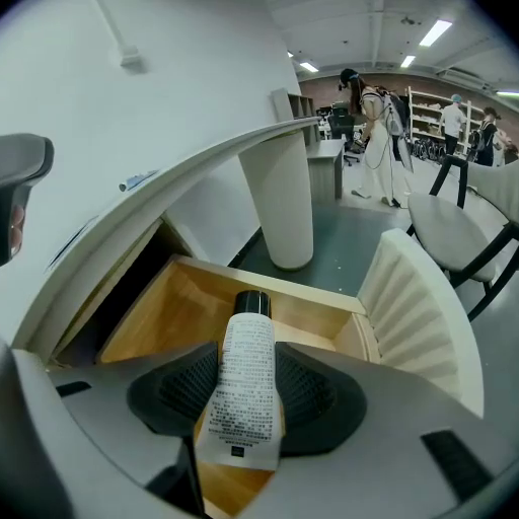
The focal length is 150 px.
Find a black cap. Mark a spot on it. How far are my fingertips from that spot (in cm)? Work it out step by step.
Where the fingertips would meet: pixel (238, 338), depth ≈ 10.7 cm
Black cap: pixel (248, 301), depth ≈ 11.4 cm
Forward = object depth − fingertip depth = 11.4 − 10.7 = 0.7 cm
Right of the fingertips ≈ 0.8 cm
Down from the fingertips ≈ -2.7 cm
Distance = √(forward² + right² + down²) = √(0.7² + 0.8² + (-2.7)²) = 2.9 cm
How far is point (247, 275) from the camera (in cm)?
18.1
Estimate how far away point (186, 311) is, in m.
0.29
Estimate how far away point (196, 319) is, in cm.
27.9
